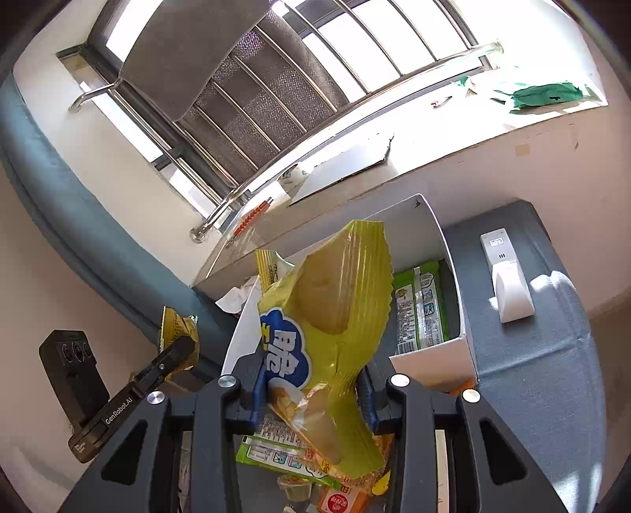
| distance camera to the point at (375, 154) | 45 centimetres. |
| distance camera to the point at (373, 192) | 37 centimetres. |
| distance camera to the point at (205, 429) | 5 centimetres. |
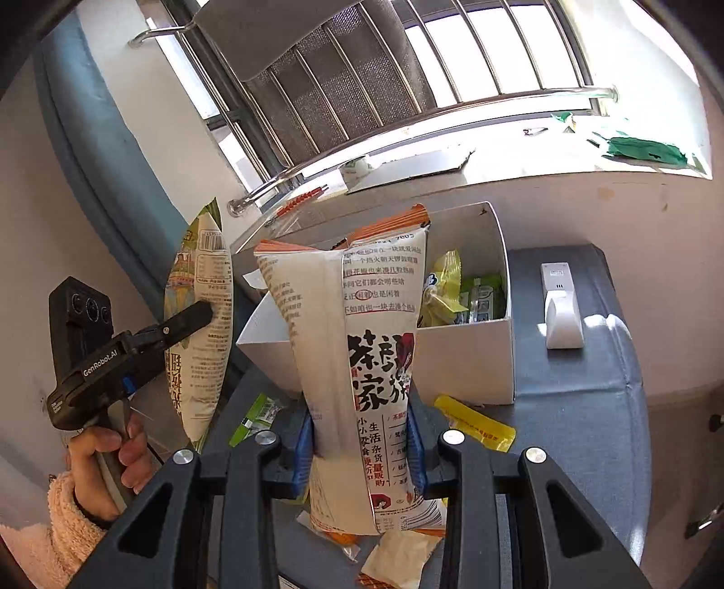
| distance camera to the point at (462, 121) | 69 centimetres. |
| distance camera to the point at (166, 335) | 17 centimetres. |
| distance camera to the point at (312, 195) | 77 centimetres. |
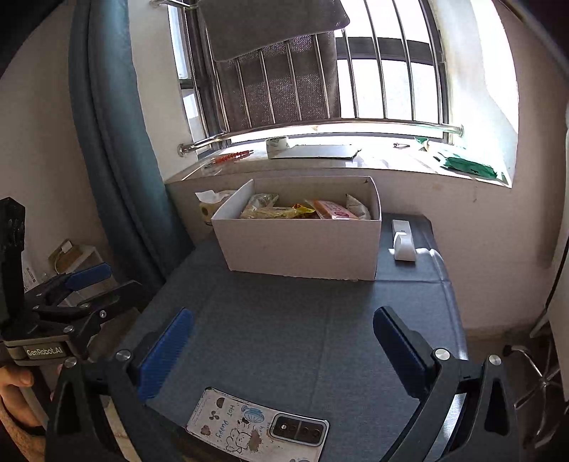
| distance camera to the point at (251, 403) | 21 centimetres. |
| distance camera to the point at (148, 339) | 8 centimetres. |
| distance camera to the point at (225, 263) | 46 centimetres. |
